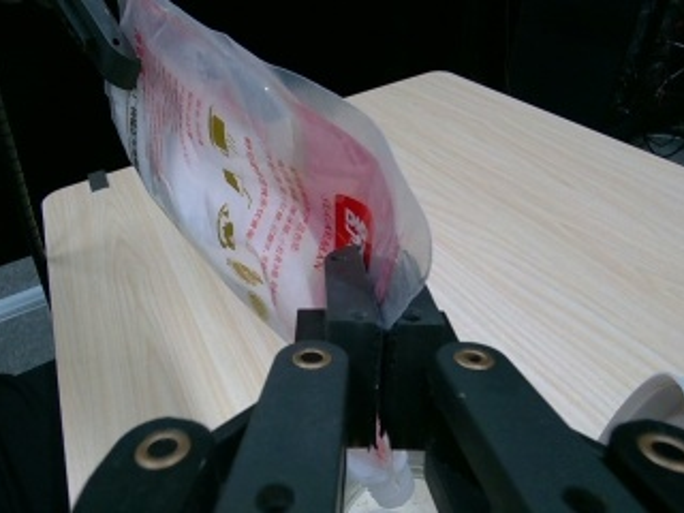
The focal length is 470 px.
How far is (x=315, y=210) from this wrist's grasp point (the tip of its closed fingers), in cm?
2.9

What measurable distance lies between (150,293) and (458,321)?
10.09 inches

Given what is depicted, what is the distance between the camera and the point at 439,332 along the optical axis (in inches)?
3.14

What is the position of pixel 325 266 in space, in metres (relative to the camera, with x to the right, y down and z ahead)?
(-0.004, 0.002, 0.101)

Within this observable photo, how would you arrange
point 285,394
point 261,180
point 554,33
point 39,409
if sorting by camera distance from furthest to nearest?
point 554,33 → point 39,409 → point 261,180 → point 285,394

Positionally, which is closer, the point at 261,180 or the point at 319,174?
the point at 319,174

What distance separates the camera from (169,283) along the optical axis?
1.324 feet

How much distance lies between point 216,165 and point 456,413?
126 mm

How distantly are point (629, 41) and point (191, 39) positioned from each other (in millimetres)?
1582

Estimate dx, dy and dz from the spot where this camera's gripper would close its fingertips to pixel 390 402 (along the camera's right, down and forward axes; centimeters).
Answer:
(0.4, 1.9, -3.2)

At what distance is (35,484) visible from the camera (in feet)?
1.159

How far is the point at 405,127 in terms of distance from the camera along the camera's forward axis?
59.1 centimetres

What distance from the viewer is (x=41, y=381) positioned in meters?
0.428

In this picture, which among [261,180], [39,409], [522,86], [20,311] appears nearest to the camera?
[261,180]

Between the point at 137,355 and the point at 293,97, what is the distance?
29.7 cm

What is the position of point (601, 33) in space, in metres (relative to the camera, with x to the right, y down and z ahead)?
(0.747, -0.644, 1.358)

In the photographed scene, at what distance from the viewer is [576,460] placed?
0.052 metres

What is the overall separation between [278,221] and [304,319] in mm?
62

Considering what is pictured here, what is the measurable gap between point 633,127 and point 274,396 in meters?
1.860

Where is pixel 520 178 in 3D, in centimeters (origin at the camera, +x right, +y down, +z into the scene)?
(18.3, -8.0, 48.4)

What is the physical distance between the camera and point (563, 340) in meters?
0.330

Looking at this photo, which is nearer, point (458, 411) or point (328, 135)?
point (458, 411)

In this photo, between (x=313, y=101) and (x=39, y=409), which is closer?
(x=313, y=101)

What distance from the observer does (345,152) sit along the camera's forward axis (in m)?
0.107

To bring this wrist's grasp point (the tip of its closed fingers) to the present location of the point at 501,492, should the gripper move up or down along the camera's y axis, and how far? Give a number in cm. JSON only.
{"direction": "down", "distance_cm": 2.0}

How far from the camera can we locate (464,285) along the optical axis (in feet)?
1.233

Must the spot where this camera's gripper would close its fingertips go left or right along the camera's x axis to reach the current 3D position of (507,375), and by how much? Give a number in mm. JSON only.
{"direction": "right", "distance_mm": 20}
